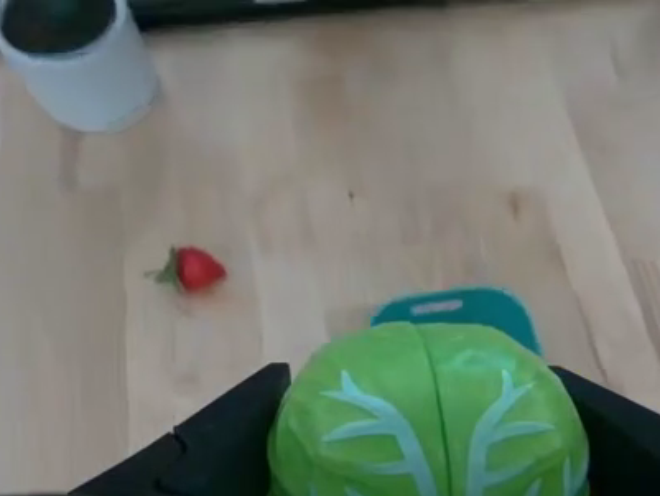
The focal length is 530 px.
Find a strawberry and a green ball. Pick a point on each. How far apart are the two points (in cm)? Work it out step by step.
Strawberry: pixel (193, 271), depth ≈ 37.1 cm
Green ball: pixel (430, 453), depth ≈ 7.0 cm
Offset in the image plane ≈ 14.0 cm
Depth offset = 37.1 - 7.0 = 30.1 cm
Straight-line distance = sqrt(offset in the image plane^2 + depth offset^2) = sqrt(14.0^2 + 30.1^2) = 33.2 cm
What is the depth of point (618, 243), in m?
0.42
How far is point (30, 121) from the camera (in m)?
0.43
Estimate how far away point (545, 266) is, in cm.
41.1
